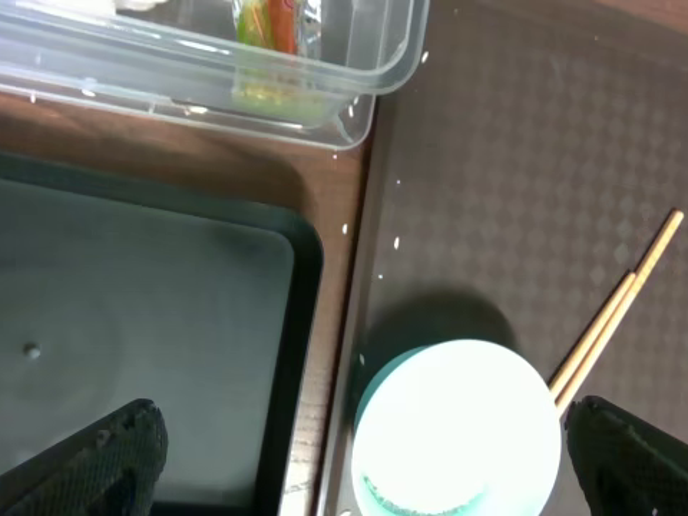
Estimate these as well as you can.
Tell which is farther away: point (178, 202) or point (652, 350).
=> point (652, 350)
quick check: point (506, 175) or point (244, 207) closer to cam?
=> point (244, 207)
How far does the camera sit from point (52, 422) in inches?
=> 9.6
